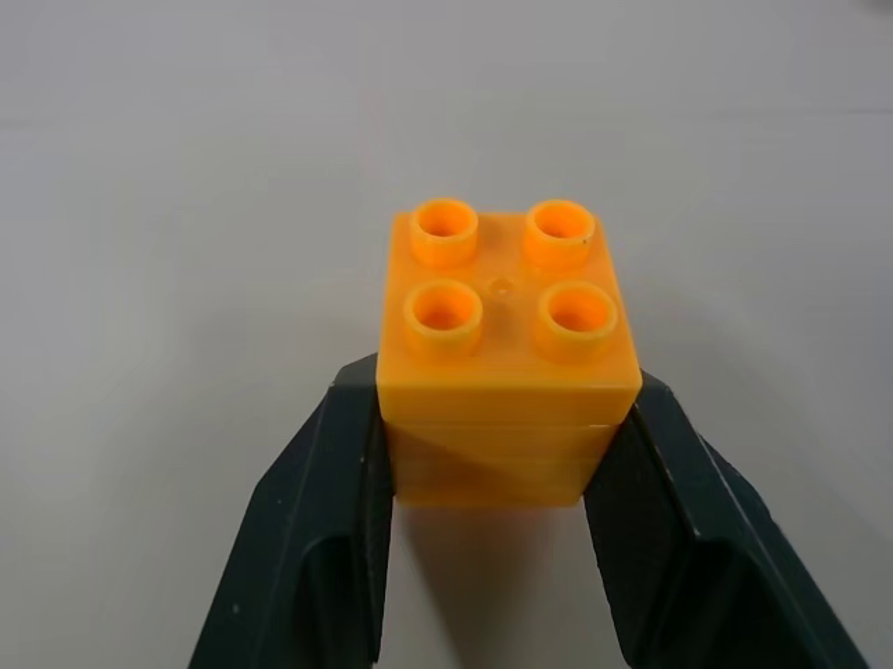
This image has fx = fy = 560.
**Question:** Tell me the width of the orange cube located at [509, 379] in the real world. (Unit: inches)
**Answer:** 1.3 inches

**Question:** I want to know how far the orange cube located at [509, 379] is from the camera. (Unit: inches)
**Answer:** Somewhere near 2.7 inches.

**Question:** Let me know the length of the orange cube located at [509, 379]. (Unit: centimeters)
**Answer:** I make the orange cube located at [509, 379] about 4.6 centimeters.

